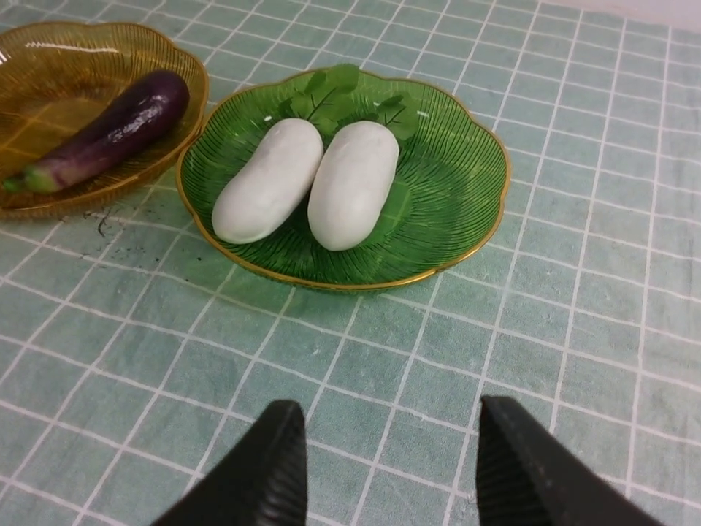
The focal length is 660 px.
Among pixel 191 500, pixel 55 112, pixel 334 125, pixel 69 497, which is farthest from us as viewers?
pixel 55 112

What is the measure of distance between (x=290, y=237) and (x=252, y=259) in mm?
40

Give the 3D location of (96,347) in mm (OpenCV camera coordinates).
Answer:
(-168, 56, 444)

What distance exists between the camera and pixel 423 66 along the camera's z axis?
2.220ft

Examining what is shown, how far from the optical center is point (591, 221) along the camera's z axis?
1.744ft

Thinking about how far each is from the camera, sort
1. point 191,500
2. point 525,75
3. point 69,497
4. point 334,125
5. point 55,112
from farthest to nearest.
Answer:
point 525,75, point 55,112, point 334,125, point 69,497, point 191,500

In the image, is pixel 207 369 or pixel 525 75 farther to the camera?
pixel 525 75

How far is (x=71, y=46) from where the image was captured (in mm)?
621

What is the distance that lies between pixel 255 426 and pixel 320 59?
0.624 metres

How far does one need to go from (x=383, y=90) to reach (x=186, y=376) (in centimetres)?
31.3

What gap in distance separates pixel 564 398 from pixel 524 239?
14.3 cm

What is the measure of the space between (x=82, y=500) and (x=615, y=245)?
412 mm

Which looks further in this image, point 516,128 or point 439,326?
point 516,128

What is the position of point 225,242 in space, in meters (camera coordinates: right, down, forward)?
(-0.091, -0.015, 0.487)

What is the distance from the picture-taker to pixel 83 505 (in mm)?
375

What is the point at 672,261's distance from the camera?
1.652 feet

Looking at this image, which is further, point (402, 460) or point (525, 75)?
point (525, 75)

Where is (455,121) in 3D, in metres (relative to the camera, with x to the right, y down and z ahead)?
(0.091, -0.122, 0.572)

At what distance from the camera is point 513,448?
93mm

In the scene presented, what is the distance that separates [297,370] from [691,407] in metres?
0.256

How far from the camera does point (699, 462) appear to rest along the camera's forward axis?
0.396m

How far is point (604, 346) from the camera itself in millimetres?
450

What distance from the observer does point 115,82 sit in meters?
0.625
